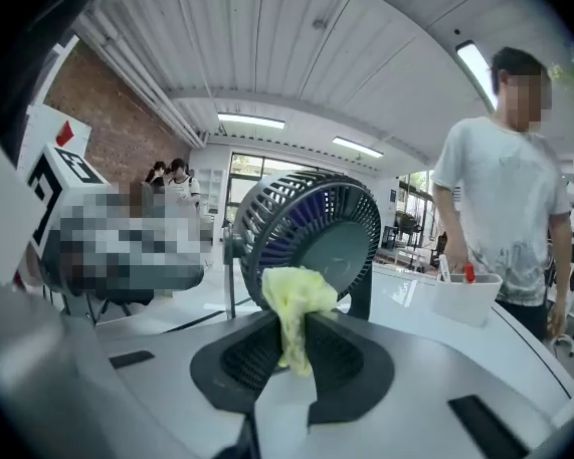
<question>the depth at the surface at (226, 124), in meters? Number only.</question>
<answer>3.069</answer>
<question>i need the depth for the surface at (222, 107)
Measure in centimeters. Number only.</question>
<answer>244.8</answer>
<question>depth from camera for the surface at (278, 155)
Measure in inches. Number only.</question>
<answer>164.5</answer>
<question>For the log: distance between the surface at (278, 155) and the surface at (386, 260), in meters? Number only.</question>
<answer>4.233</answer>
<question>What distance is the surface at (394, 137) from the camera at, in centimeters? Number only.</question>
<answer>246.9</answer>
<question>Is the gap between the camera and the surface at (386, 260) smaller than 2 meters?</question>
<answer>no</answer>
